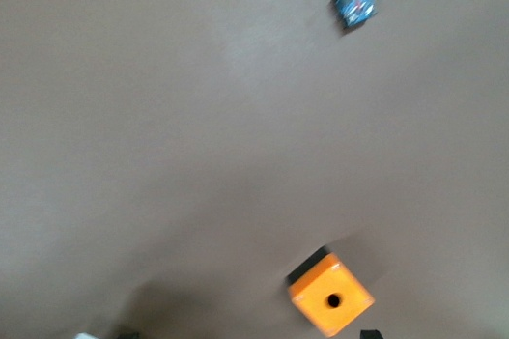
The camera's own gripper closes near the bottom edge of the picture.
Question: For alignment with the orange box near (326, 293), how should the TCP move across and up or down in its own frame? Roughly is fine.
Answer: Shift 8 centimetres right and 9 centimetres down.

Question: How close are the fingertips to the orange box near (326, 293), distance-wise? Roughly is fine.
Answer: I'd put it at 31 centimetres.

